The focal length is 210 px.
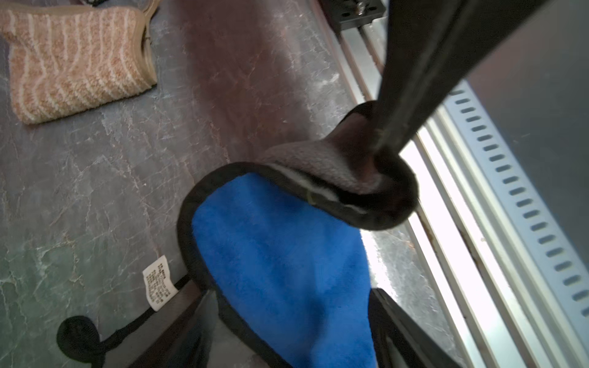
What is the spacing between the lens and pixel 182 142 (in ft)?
0.69

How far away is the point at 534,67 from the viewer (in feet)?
0.78

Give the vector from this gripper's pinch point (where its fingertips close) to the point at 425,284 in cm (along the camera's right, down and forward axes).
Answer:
(11.1, 3.0, 7.7)

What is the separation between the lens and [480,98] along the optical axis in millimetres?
225

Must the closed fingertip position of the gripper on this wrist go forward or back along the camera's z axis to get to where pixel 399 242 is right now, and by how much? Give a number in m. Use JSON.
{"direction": "forward", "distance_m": 0.087}

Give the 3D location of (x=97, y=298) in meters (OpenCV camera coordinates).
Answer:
(-0.159, 0.089, 0.167)

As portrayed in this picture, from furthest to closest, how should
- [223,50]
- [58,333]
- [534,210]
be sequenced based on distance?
[223,50]
[534,210]
[58,333]

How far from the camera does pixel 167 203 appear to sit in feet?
0.62

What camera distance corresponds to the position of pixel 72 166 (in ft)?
0.66

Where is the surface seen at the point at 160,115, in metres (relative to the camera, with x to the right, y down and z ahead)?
(-0.140, -0.066, 0.218)

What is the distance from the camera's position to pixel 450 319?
0.542 ft

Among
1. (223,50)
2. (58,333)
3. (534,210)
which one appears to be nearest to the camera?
(58,333)

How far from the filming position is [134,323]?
0.16m

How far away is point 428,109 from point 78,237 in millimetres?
267

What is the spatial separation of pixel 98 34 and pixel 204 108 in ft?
0.44

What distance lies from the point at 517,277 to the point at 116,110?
40.9 cm

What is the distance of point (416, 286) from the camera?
0.17 metres

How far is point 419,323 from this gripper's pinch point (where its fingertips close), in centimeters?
13.4

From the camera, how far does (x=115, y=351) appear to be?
0.515 ft

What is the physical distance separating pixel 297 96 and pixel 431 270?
0.661 ft

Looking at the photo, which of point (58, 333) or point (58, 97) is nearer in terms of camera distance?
point (58, 333)

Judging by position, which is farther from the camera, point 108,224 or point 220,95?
point 220,95

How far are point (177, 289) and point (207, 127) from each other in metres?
0.14

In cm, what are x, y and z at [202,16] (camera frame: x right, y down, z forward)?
(-11.4, -19.6, 26.0)

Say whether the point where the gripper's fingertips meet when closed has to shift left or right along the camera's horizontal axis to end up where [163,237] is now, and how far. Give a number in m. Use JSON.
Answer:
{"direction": "left", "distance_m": 0.114}

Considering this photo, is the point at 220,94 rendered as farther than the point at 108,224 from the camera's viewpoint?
Yes

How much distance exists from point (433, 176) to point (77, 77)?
1.166ft
